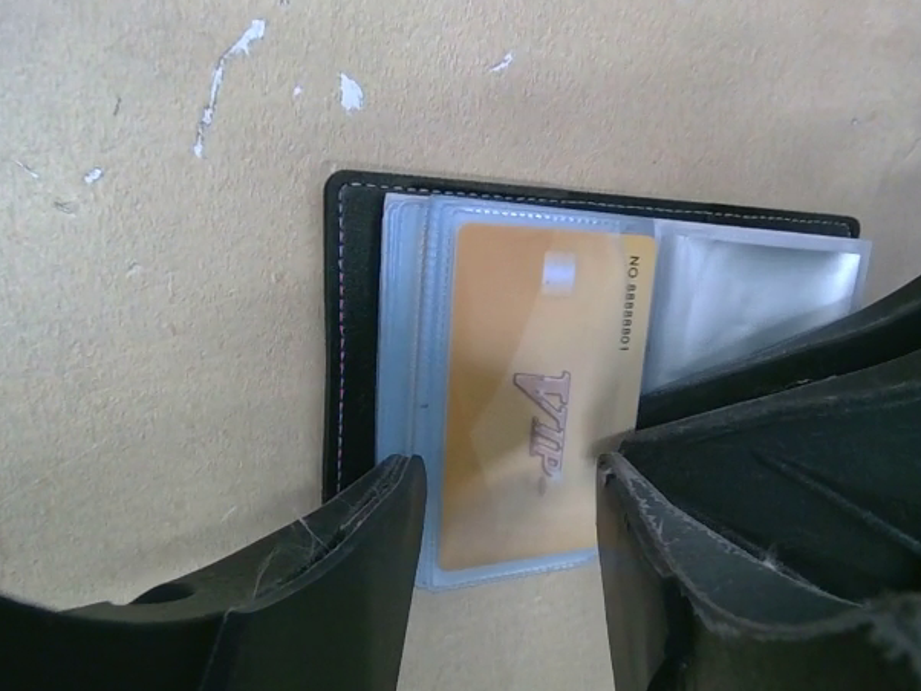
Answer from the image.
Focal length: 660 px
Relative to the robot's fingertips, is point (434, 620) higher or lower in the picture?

lower

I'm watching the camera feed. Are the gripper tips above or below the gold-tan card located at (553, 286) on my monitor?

below

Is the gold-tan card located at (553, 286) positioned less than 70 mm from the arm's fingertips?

yes

